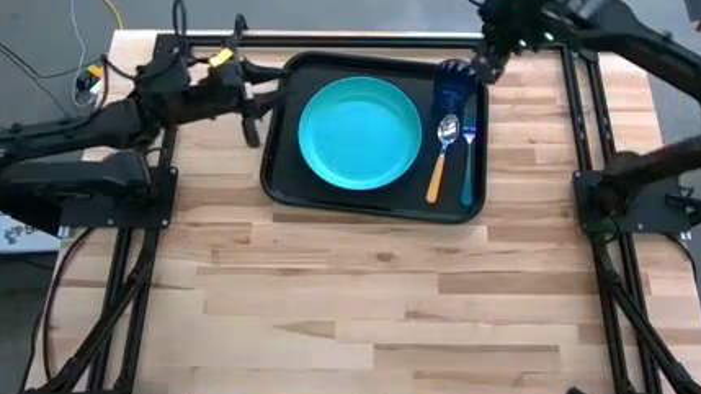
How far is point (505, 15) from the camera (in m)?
0.818
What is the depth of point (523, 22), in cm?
80.3
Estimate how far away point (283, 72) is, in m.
0.856
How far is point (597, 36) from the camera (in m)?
0.696
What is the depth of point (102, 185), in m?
0.886
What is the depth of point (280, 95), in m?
0.841
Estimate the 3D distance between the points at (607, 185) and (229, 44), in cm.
69.2
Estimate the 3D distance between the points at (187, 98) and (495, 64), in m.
0.485
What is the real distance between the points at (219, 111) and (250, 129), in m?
0.070
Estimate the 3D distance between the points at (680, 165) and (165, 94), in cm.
76.5
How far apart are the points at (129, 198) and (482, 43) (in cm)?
67.2
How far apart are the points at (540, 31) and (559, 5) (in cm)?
5.5
